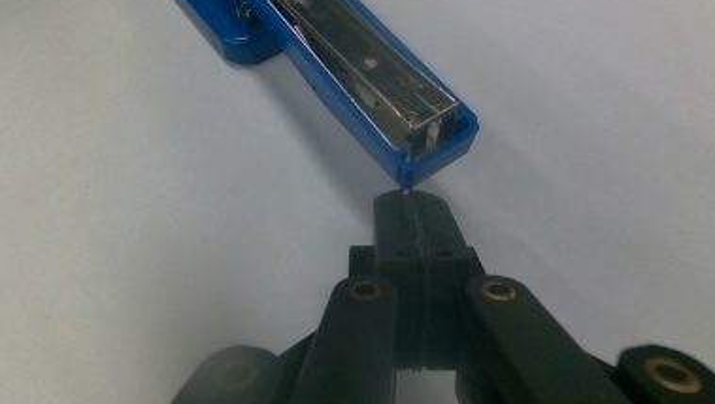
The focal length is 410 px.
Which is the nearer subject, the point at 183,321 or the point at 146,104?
the point at 183,321

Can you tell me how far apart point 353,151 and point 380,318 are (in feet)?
0.268

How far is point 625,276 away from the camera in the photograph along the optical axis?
4.71 inches

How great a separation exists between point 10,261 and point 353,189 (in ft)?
0.343

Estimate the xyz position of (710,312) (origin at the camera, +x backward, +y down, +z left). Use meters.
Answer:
(-0.115, 0.032, -0.102)

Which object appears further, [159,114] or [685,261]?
[159,114]

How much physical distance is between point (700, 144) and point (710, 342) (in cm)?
6.8

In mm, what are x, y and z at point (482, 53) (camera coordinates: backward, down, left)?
(-155, -57, -48)

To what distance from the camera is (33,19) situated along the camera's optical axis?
0.164 meters

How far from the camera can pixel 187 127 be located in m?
0.143

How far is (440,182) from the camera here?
13.3 cm

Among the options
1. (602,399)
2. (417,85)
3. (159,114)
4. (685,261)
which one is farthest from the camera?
(159,114)

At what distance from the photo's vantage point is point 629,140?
0.454 feet

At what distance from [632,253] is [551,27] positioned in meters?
0.094

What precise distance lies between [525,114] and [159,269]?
0.130 metres

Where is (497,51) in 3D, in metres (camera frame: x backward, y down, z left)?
(-0.155, -0.058, -0.054)

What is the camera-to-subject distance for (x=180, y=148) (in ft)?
0.457

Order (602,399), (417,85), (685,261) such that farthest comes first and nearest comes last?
(685,261)
(417,85)
(602,399)

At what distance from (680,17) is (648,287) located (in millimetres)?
119

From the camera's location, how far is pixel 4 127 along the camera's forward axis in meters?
0.144

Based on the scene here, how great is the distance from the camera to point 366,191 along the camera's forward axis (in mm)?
132

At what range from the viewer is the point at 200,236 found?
0.415ft

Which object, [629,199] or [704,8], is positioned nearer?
[629,199]
